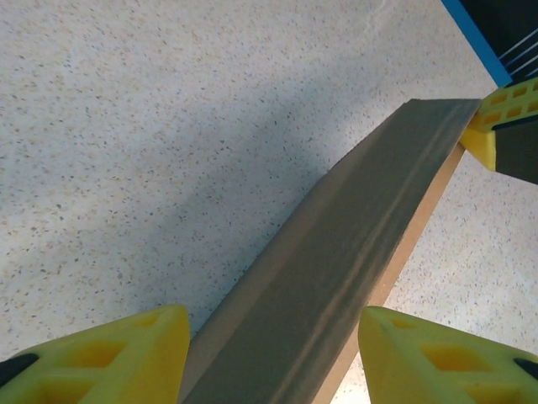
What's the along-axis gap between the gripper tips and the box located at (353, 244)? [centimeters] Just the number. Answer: 6.8
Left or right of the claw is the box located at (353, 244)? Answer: right
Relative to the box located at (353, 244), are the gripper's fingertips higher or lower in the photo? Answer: lower
